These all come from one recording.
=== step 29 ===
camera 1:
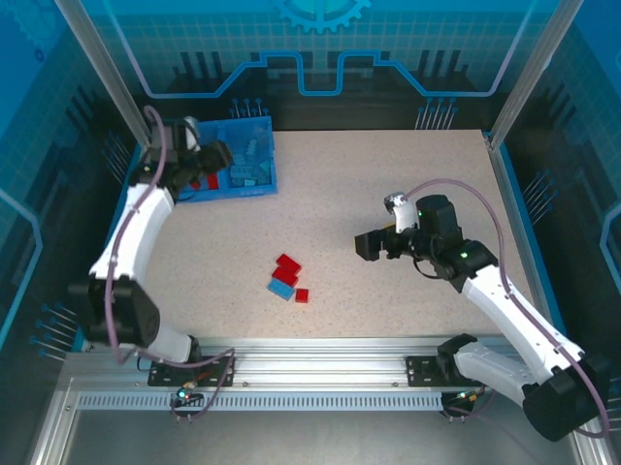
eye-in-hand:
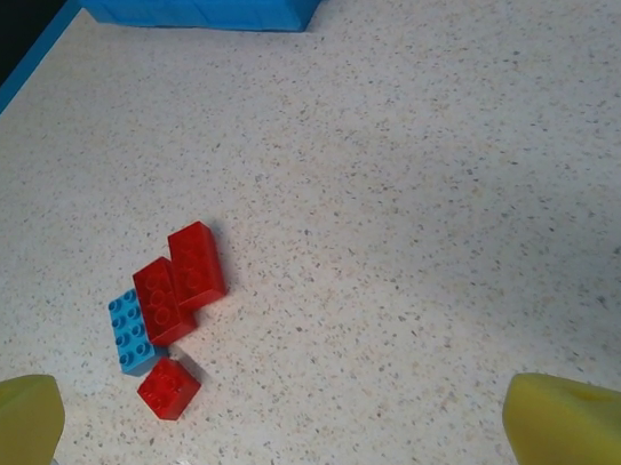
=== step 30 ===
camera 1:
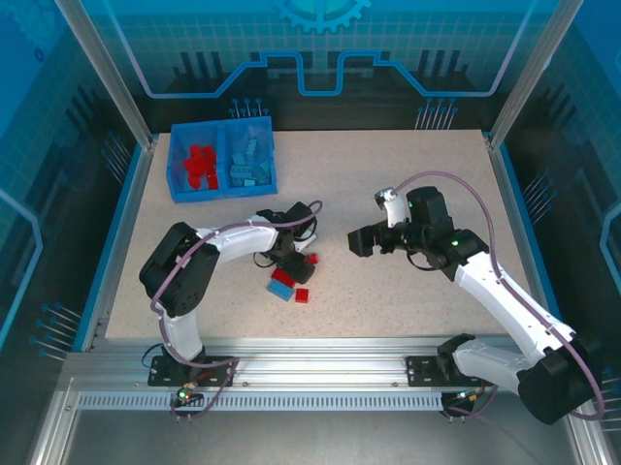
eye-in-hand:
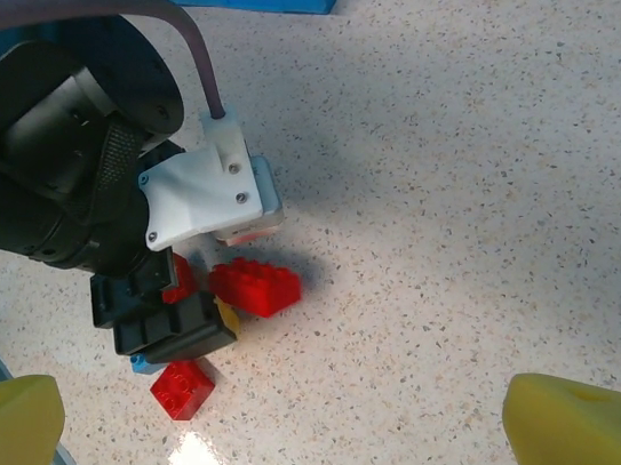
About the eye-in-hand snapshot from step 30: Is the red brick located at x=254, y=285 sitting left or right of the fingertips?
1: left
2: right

1

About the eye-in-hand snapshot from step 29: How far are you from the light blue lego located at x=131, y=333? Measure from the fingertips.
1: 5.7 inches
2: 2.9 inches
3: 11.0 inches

3

